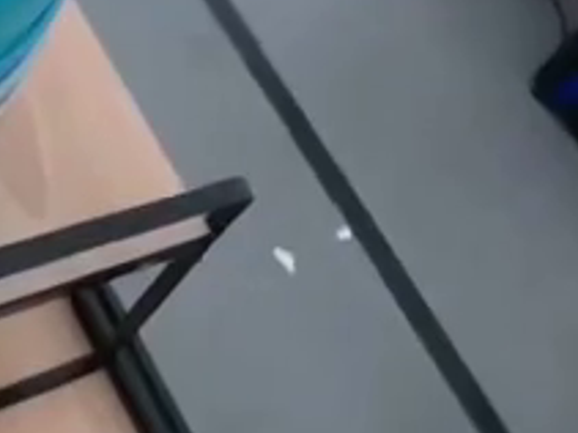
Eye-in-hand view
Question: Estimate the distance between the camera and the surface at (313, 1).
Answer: 223 cm, roughly.

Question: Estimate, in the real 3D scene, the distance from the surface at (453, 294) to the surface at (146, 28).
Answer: Somewhere around 84 cm.

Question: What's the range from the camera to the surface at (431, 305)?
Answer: Estimated at 190 cm.

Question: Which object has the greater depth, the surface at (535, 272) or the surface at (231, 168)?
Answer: The surface at (535, 272), I'd say.

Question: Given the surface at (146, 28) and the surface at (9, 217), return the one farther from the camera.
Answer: Looks like the surface at (146, 28).

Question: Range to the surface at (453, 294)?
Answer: Roughly 195 cm.

